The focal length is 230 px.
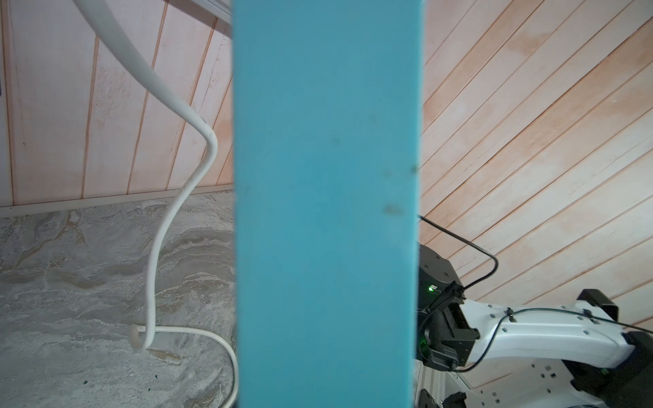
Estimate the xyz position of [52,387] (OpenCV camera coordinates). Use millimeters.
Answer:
(-301, 188, 255)

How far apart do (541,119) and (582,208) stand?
0.761 feet

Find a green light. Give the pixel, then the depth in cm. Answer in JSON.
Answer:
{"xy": [431, 289], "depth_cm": 25.4}

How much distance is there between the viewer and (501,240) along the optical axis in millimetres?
666

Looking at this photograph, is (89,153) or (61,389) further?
(89,153)

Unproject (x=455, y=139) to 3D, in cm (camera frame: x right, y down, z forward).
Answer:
(40.0, -19.2, 67.8)

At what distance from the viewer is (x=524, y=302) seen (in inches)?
26.02

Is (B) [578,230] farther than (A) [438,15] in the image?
No

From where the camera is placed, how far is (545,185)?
59.7 centimetres

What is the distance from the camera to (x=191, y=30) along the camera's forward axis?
354mm

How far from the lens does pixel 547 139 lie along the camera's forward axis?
0.579 m

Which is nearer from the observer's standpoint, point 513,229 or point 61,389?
point 61,389

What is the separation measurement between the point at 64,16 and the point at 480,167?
854 mm

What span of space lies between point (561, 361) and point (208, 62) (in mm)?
743

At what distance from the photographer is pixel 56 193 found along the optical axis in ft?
1.185

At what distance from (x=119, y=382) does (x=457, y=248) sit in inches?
32.41

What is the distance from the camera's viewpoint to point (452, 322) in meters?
0.277

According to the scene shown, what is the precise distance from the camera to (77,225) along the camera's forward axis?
1.218ft
